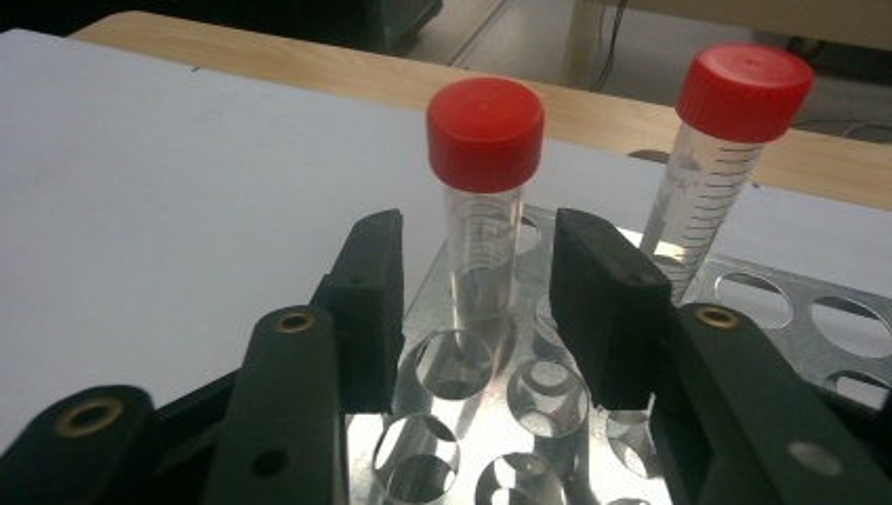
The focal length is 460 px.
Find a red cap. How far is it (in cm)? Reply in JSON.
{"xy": [484, 110], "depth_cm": 8.0}
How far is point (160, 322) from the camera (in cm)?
20.8
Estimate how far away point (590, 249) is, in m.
0.082
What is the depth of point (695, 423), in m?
0.063
